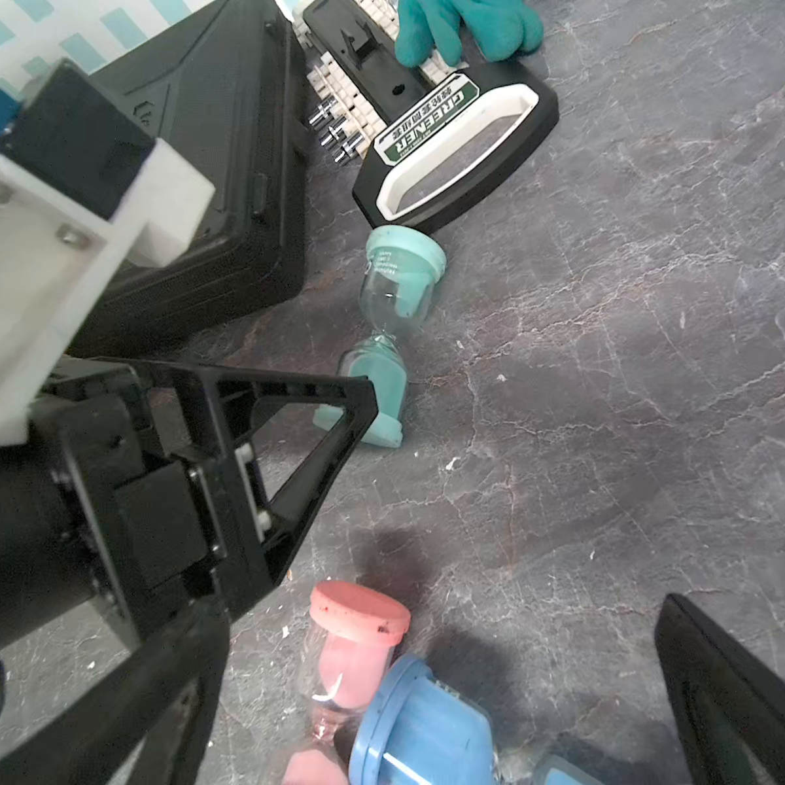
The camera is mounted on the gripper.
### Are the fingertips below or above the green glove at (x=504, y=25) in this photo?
Below

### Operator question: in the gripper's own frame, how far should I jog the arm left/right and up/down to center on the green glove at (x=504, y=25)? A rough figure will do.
0.03 meters right; 0.15 meters up

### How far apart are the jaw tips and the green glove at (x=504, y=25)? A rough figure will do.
Approximately 0.31 meters

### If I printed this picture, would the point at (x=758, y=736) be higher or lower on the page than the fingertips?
Lower

